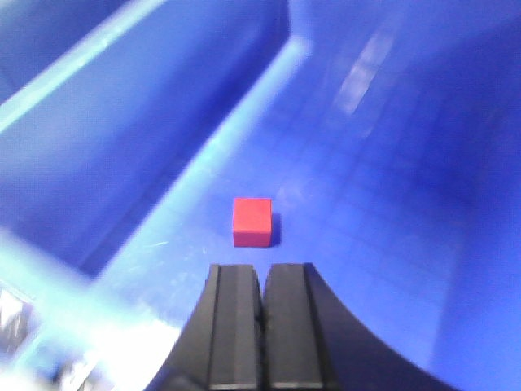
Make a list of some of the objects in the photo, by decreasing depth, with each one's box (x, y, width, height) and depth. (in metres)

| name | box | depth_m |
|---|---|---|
| blue plastic bin | [0, 0, 521, 390] | 0.476 |
| red cube | [233, 198, 39, 49] | 0.371 |

